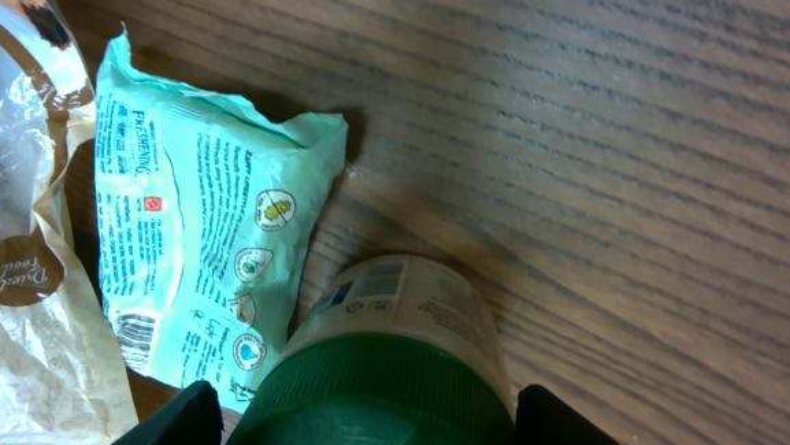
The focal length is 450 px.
Which way is the soft plastic pack at (214,177) from the gripper, left or right?
A: right B: left
B

Tell me whether the jaws would still fall short of the soft plastic pack at (214,177) once pushed 20 mm along their axis.
A: No B: Yes
B

